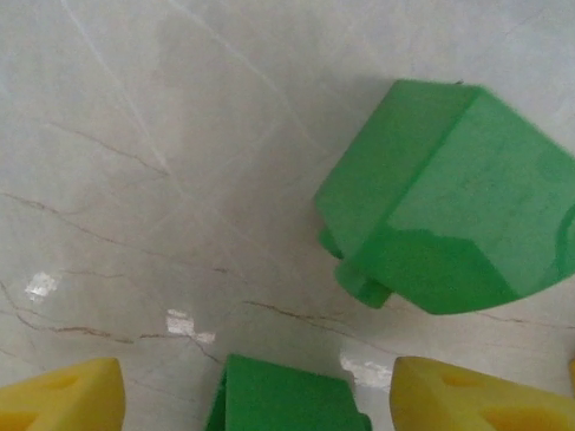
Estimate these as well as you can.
The 3D distance between the larger green brick near column 472, row 200 and the small green brick near column 285, row 430 comes to 2.1 inches.
The spot at column 469, row 200 and the spot at column 99, row 6 are 2.7 inches apart.
The distance between the lens and the small green brick near column 285, row 430 is 3.4 inches.
Of the two, the spot at column 469, row 200 and the spot at column 254, row 185, the one nearest the camera is the spot at column 469, row 200.
The larger green brick near column 472, row 200 appears at a camera distance of 2.5 inches.
In the real scene, the spot at column 189, row 80 and the spot at column 494, row 30 are separated by 2.3 inches, point to point.
In this image, the depth of the spot at column 494, row 30 is roughly 3.4 inches.
Seen from the camera, the spot at column 99, row 6 lies at a depth of 3.1 inches.
